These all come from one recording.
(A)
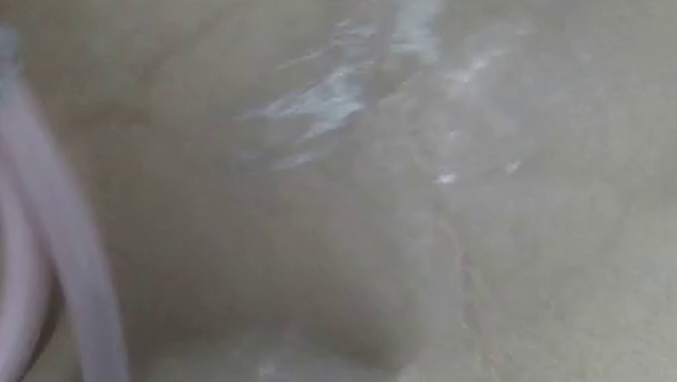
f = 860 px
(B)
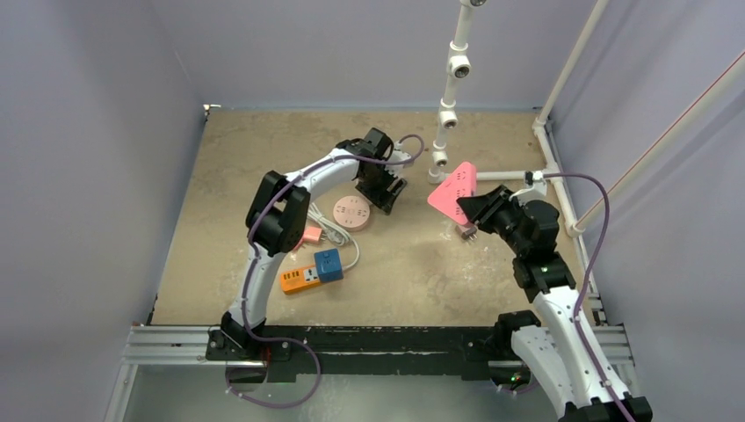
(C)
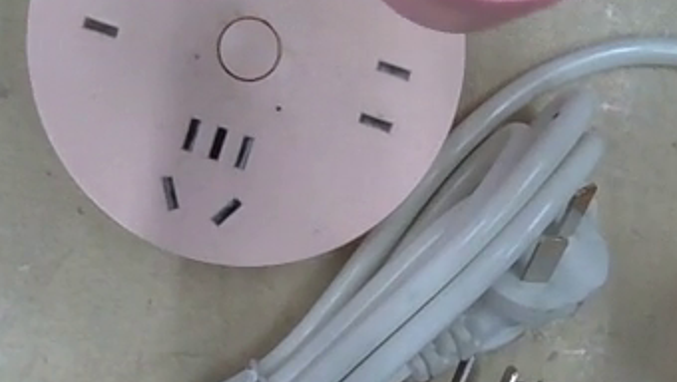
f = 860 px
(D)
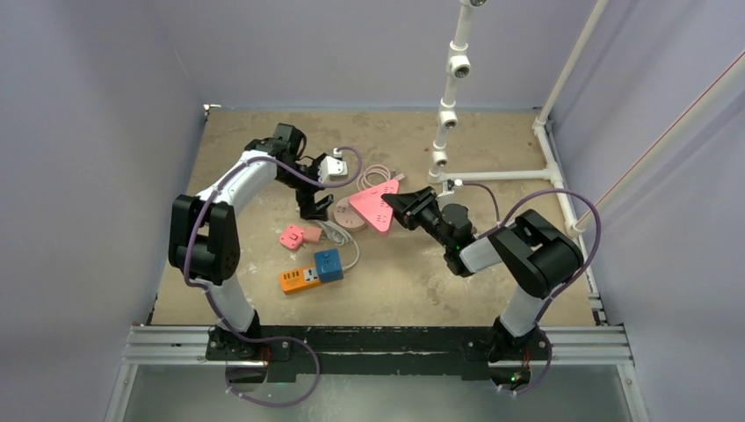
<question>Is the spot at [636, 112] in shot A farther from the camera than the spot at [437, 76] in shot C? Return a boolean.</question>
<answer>False</answer>
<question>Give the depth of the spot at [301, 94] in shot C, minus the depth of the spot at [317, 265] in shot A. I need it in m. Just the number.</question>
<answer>0.05</answer>
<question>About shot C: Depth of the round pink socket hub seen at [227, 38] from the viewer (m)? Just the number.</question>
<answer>0.20</answer>
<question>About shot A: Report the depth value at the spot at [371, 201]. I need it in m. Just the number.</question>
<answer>0.15</answer>
